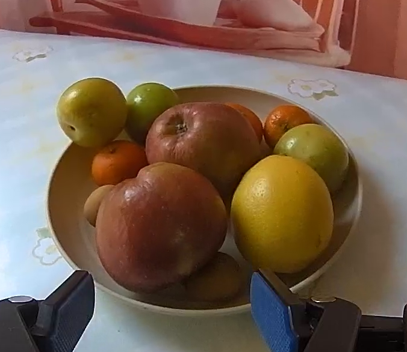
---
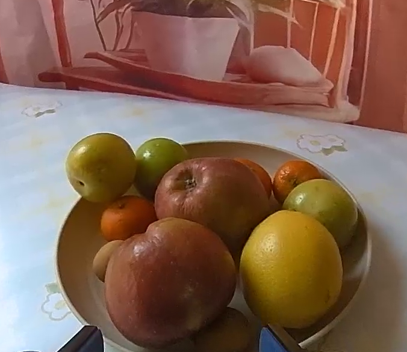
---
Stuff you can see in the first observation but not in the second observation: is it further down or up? down
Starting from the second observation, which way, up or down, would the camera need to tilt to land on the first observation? down
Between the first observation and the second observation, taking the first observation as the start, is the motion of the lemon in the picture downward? yes
